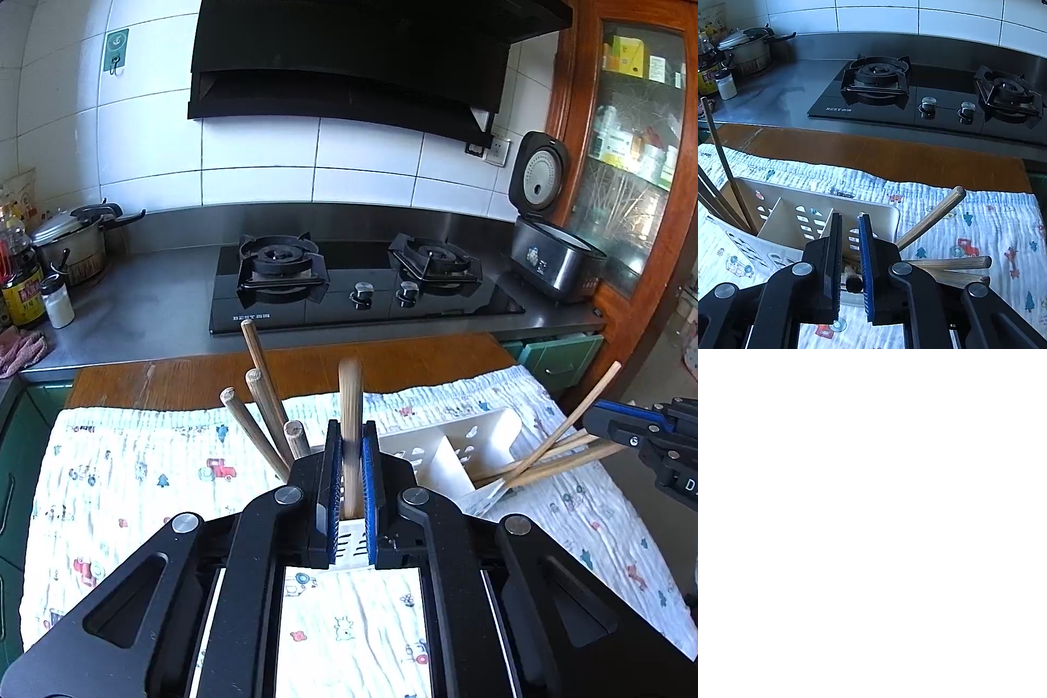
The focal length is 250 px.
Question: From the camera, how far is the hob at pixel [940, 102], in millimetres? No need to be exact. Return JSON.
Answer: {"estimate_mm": 680}

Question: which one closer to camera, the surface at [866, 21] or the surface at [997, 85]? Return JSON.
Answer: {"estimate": "surface at [997, 85]"}

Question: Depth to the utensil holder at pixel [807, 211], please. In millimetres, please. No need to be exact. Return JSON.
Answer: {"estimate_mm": 263}

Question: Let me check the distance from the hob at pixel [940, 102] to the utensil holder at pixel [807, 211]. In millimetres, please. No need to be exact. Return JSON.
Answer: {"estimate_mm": 554}

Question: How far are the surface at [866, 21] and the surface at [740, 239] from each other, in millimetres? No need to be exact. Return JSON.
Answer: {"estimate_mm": 915}

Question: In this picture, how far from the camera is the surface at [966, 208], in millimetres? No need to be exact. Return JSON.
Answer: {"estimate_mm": 396}

